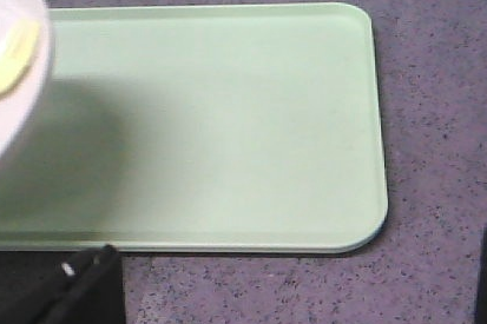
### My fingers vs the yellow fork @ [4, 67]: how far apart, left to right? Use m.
0.162 meters to the left

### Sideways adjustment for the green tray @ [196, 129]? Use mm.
70 millimeters to the left

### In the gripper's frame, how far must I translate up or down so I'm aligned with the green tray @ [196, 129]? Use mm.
79 millimeters down

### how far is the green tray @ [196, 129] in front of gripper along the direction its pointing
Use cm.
30.0 centimeters

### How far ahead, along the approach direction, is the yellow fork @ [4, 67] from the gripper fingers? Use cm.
21.9 centimeters

